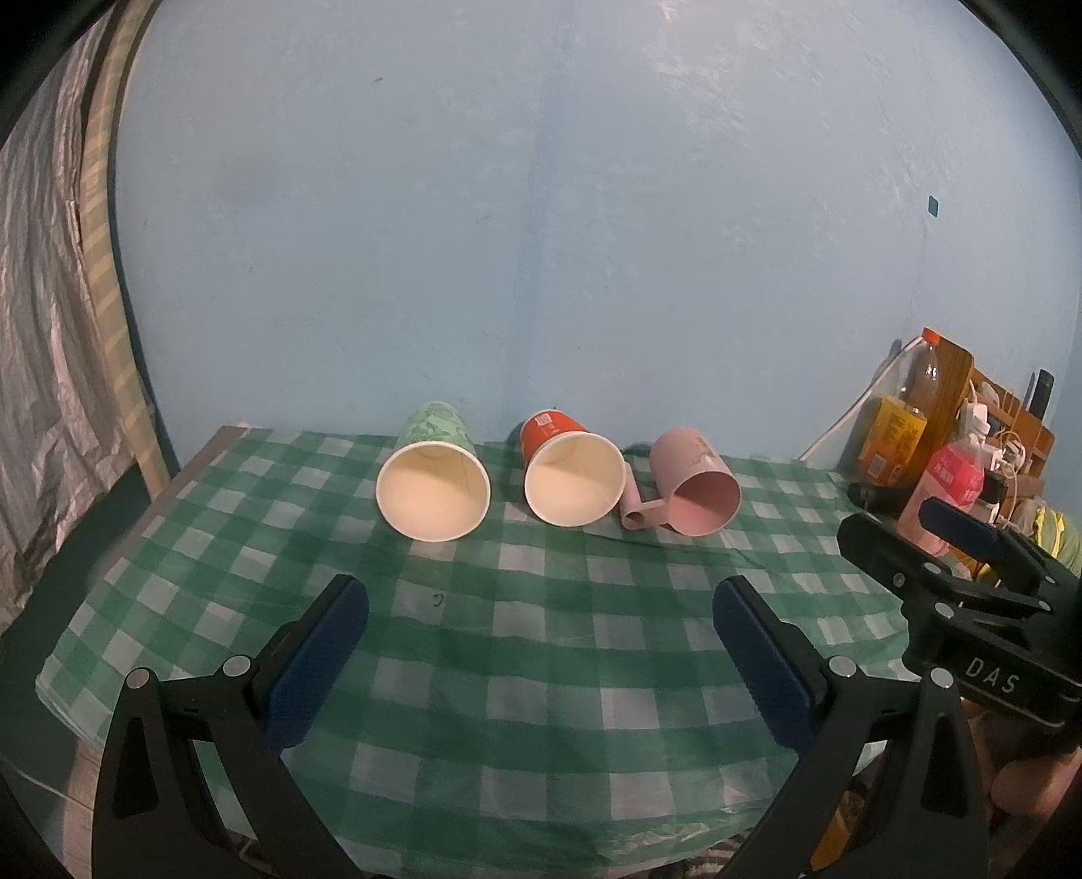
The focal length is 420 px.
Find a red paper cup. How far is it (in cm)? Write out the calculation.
Pixel: (573, 468)
Edge pixels: (525, 471), (624, 462)
Span in pixels = √((624 − 525)² + (471 − 462)²) = 99 px
Physical span ≈ 8.4 cm
Depth = focal length × physical span ÷ span in pixels = 420 × 8.4 ÷ 99 = 35.6 cm
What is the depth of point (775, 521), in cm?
40.8
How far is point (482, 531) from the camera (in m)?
0.34
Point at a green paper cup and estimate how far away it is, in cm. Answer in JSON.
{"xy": [433, 492], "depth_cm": 34.8}
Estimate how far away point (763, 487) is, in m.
0.47
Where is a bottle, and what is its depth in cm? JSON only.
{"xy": [892, 425], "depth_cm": 43.2}
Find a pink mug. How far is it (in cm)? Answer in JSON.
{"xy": [681, 459], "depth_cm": 36.7}
